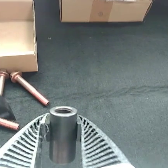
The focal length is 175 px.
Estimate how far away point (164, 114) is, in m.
0.26
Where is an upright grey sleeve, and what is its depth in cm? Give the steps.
Pixel: (63, 134)
Opposite edges: (60, 163), (64, 105)
Size in pixels = √((64 - 60)² + (163 - 105)²) = 58 px
Physical size ≈ 4.0 cm
Distance = focal length × physical size / size in pixels = 175 × 4.0 / 58 = 12.1 cm
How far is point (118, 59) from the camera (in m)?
0.33
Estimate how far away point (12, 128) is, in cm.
23.9
